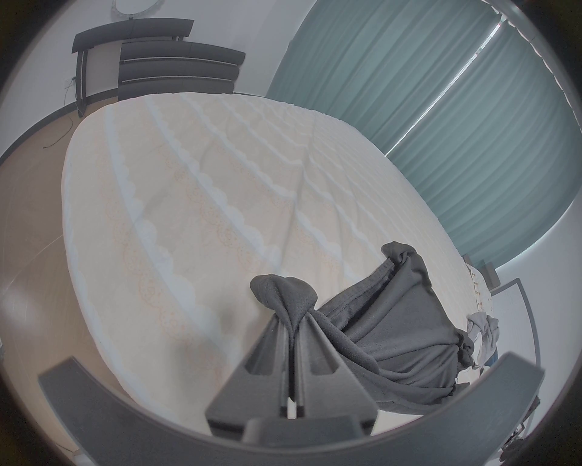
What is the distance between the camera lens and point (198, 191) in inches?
5.65

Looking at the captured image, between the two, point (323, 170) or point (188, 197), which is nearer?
point (188, 197)

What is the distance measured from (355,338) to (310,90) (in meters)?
2.062

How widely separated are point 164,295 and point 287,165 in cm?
23.4

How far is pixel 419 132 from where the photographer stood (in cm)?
96.1

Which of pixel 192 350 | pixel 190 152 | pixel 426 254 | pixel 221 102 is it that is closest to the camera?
pixel 192 350

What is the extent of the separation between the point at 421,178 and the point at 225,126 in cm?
160.9

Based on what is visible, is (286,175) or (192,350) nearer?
(192,350)

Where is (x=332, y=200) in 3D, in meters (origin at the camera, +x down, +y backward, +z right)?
(-0.052, -0.248, 0.068)

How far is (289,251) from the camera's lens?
6.28 inches

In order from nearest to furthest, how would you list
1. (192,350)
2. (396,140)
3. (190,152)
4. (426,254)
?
1. (192,350)
2. (190,152)
3. (426,254)
4. (396,140)

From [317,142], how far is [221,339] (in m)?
0.441

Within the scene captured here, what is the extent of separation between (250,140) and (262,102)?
10.15 inches

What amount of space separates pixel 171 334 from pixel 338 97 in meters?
1.910

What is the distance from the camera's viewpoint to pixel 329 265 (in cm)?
17.5

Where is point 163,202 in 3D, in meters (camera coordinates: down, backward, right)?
(-0.028, -0.120, -0.118)

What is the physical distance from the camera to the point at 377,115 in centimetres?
111.0

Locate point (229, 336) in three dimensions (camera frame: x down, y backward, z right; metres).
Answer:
(0.075, -0.096, -0.044)

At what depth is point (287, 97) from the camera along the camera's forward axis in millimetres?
1538

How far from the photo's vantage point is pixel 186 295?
0.097 m

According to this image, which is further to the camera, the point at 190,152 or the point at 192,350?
the point at 190,152

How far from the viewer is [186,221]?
12.3 cm

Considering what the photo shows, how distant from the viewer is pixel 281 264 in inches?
5.77
